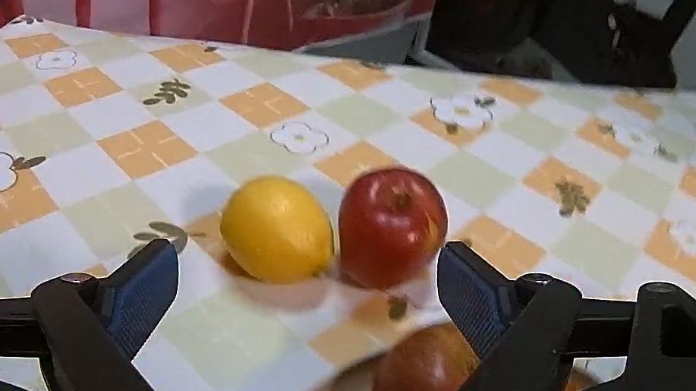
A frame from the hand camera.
Prompt: What width must the gripper clear to close on the lemon located at (276, 228)?
Response: 5.4 cm.

Prompt: Looking at the red apple located at (390, 215), how wide is it?
Response: 5.8 cm.

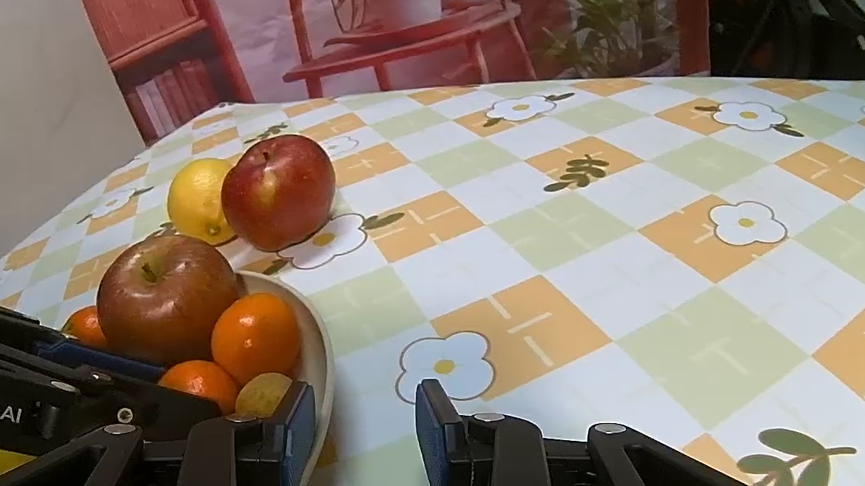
Prompt: What width must the gripper clear to close on the apple located at (279, 191)?
Response: 6.9 cm.

